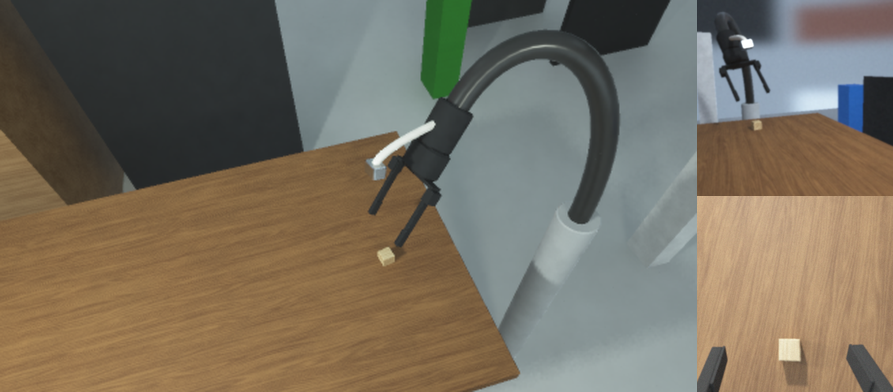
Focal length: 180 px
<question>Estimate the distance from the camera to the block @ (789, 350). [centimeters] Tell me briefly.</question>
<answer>21.0 centimeters, roughly.</answer>
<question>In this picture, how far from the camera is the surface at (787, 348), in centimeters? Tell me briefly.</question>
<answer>21.1 centimeters or so.</answer>
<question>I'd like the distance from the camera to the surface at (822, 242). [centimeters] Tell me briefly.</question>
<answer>Estimated at 26.9 centimeters.</answer>
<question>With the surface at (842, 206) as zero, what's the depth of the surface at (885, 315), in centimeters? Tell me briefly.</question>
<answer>Approximately -4.1 centimeters.</answer>
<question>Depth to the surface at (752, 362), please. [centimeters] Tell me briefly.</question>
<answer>About 23.3 centimeters.</answer>
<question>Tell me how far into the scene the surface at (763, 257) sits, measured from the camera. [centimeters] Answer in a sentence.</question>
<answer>I'd estimate 26.9 centimeters.</answer>
